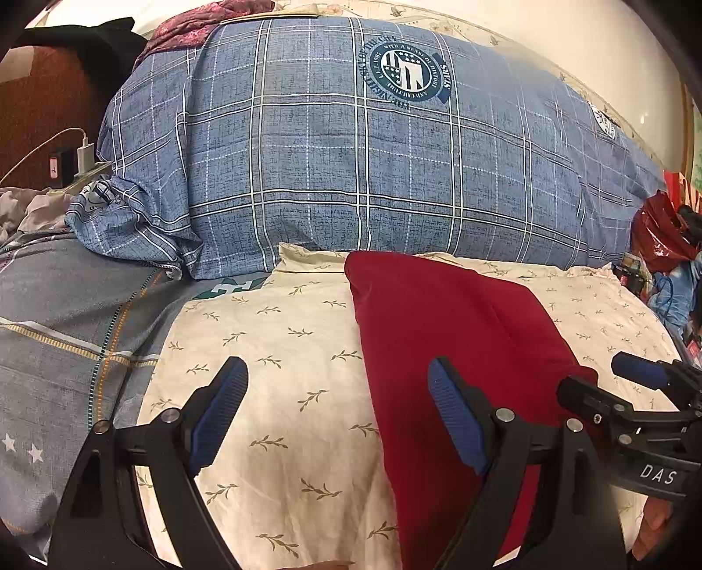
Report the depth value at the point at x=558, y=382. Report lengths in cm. Around 14.2 centimetres.
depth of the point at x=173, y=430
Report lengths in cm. Around 6.1 centimetres.
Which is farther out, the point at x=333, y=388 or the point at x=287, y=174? The point at x=287, y=174.
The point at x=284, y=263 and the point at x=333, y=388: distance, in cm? Around 22.6 centimetres.
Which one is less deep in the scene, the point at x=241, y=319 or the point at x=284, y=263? The point at x=241, y=319.
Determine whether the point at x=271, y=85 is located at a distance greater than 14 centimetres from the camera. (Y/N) Y.
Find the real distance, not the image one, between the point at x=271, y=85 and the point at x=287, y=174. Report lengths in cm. Around 15.6 centimetres.
